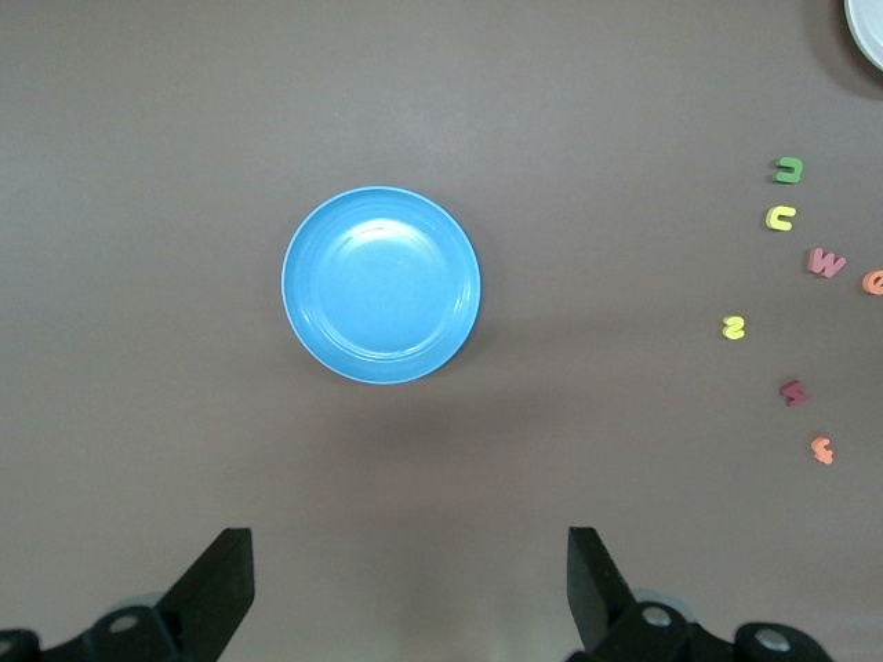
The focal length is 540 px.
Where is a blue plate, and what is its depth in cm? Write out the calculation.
Pixel: (380, 287)
Endpoints: (282, 285), (480, 285)
Span in the image = 480 - 282 = 198 px
Physical span ≈ 19.8 cm
Depth = focal length · physical span / span in the image = 540 · 19.8 / 198 = 54.0 cm
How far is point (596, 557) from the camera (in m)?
0.13
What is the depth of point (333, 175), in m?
0.53
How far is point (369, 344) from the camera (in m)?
0.56
